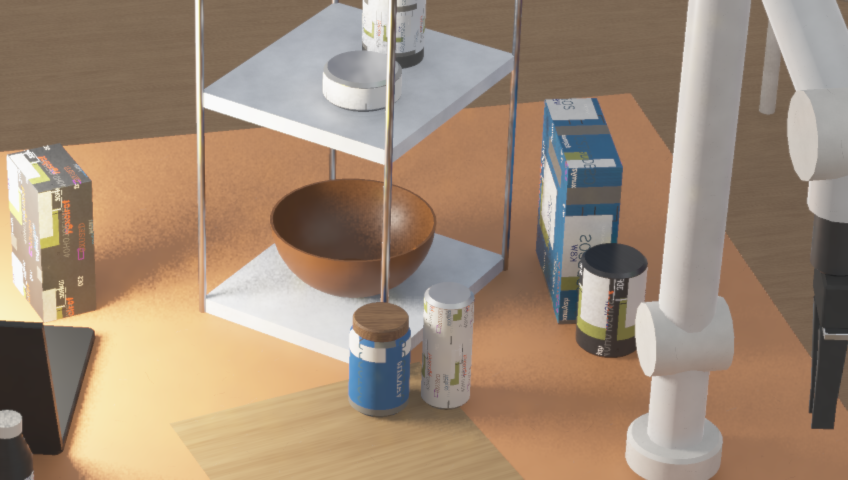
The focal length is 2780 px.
Q1. Find the depth of pixel (504,176). In cm, please. Say it as you would aloud.
A1. Three hundred forty-four centimetres.

Q2. how far away is the can at (610,299) from pixel (566,28)
In cm, please. Say it as you would aloud.
A2. Two hundred twenty centimetres.

Q3. Looking at this photo, what's the depth of the can at (610,299) (cm)? Say it as you would aloud.
A3. Three hundred four centimetres.

Q4. Give the depth of the bowl at (349,235) relative to the camera. In cm, please. Say it as you would aloud.
A4. Three hundred twenty-three centimetres.

Q5. Please tell me the depth of the box at (52,232) as seen from the camera. In cm, please. Say it as you would aloud.
A5. Three hundred six centimetres.

